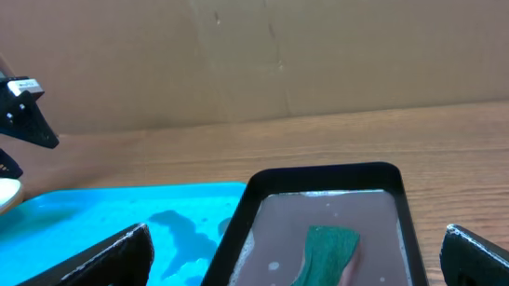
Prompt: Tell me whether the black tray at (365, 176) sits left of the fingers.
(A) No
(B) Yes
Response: (A)

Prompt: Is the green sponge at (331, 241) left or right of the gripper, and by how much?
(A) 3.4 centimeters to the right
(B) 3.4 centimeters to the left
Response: (A)

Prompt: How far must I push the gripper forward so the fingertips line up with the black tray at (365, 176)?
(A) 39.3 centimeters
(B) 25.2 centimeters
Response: (B)

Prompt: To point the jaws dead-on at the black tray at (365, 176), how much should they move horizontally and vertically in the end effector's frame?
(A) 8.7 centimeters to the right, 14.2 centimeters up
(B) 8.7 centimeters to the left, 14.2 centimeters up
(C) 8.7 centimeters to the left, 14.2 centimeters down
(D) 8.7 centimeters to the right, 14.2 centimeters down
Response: (D)

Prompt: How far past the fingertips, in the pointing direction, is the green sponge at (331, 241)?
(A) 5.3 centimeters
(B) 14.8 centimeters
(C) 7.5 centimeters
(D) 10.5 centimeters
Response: (B)

